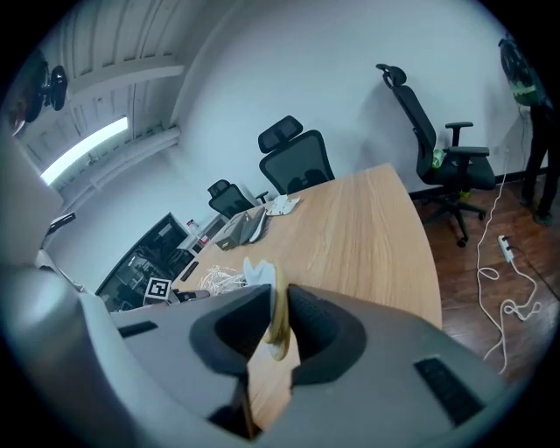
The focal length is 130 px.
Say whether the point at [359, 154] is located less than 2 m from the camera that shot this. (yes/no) Yes
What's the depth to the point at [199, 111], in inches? It's about 55.8 in away.
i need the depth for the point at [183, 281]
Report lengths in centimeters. Depth: 66.1 cm.
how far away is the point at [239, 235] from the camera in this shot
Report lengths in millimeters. About 636 mm from the camera.
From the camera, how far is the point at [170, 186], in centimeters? About 225.6 cm.
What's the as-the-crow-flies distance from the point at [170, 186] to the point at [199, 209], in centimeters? Roughly 80.9 cm in a straight line.
